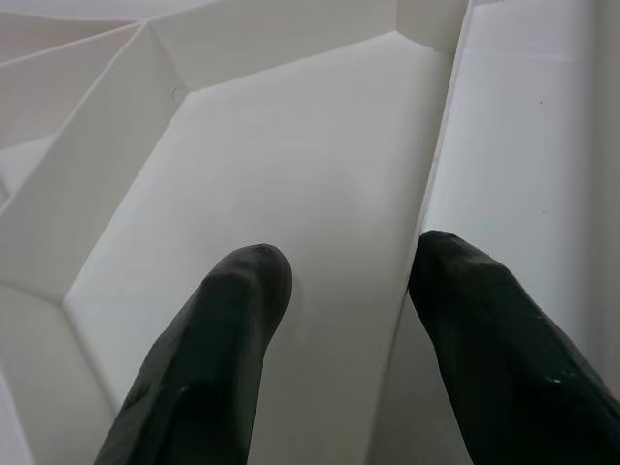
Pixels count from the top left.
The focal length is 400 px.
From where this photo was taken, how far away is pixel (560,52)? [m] 0.16 meters
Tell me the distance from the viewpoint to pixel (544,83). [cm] 16 centimeters
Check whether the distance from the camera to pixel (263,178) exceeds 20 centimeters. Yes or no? no
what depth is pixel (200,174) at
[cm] 17 centimeters
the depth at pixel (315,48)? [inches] 8 inches
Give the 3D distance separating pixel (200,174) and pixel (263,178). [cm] 3 centimeters
